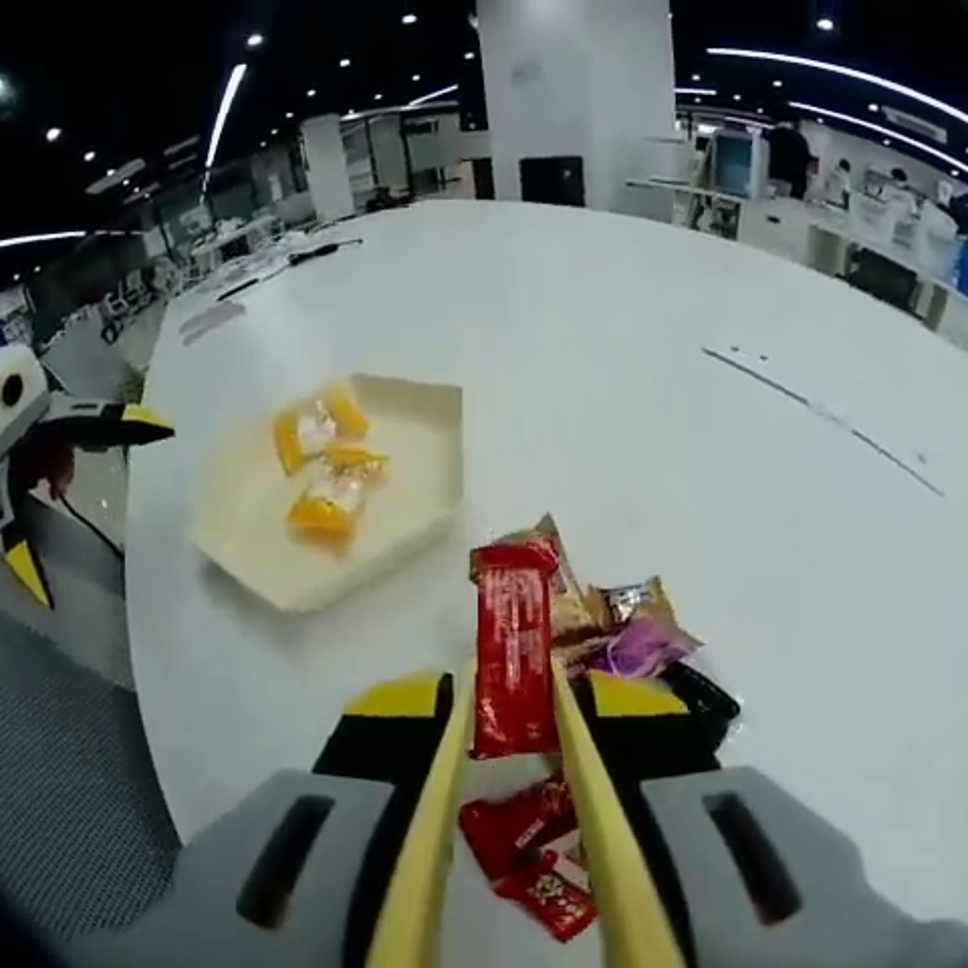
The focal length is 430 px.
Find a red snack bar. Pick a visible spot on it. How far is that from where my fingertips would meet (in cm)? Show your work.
Where the fingertips would meet: pixel (554, 662), depth: about 12.8 cm
Red snack bar: pixel (509, 652), depth: about 13.0 cm
Ahead = object depth - fingertip depth = 13.0 - 12.8 = 0.2 cm
Right of the fingertips: about -1.5 cm
Down from the fingertips: about -0.3 cm
Total distance = sqrt(ahead^2 + right^2 + down^2) = sqrt(0.2^2 + (-1.5)^2 + (-0.3)^2) = 1.5 cm
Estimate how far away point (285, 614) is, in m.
0.219
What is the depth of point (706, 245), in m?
0.737
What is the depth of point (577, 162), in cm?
210.5
